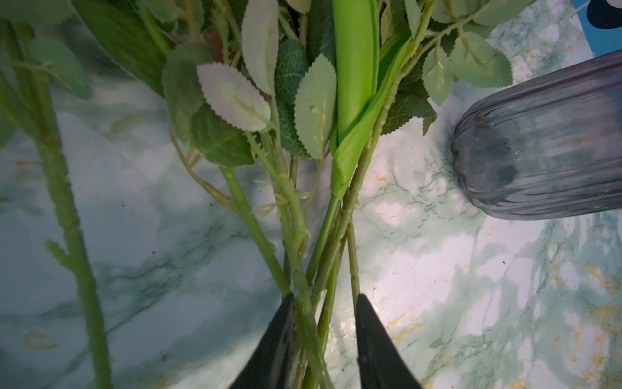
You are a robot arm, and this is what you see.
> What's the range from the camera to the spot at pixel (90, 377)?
9.5cm.
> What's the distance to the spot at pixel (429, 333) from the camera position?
16.1cm.
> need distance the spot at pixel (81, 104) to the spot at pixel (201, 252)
9.0cm.
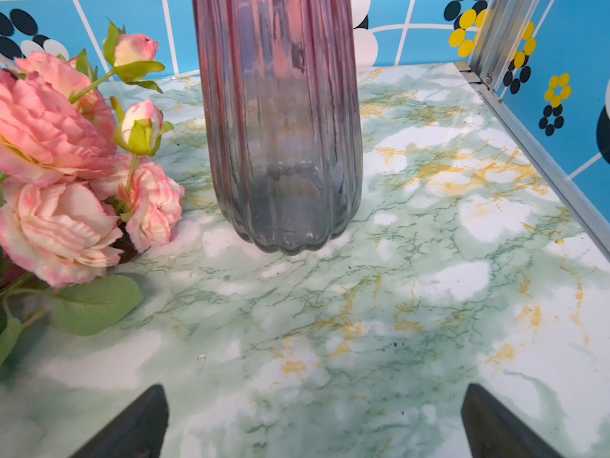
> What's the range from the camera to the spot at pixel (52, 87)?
15.2cm.
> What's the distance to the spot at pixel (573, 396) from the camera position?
16.0cm.
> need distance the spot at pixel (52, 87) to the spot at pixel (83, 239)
7.2cm.
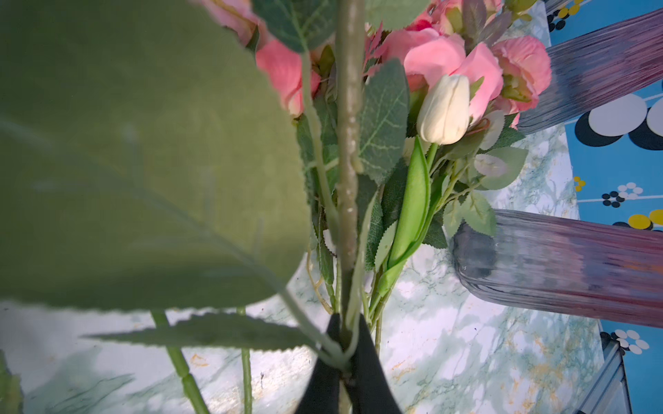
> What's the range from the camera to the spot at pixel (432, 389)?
25.6cm.
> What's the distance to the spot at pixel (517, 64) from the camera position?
21.8cm.
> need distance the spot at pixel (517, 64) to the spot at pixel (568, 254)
16.6cm.
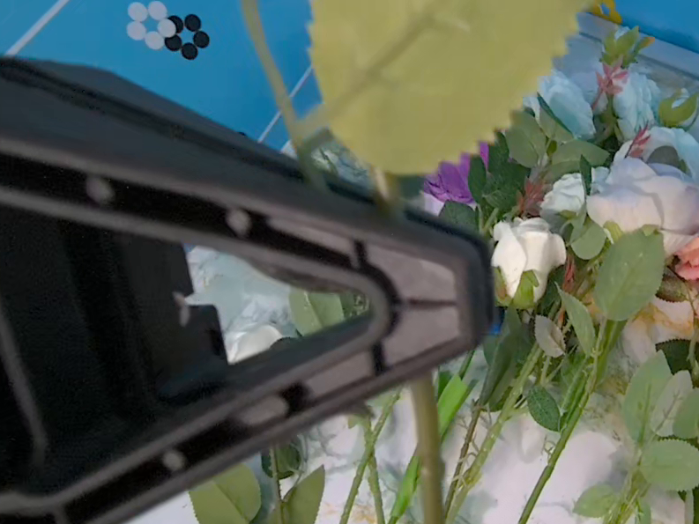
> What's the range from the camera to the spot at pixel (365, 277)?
8.9cm.
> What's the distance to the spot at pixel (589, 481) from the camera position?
35.3cm.
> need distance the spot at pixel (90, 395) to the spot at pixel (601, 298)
29.4cm.
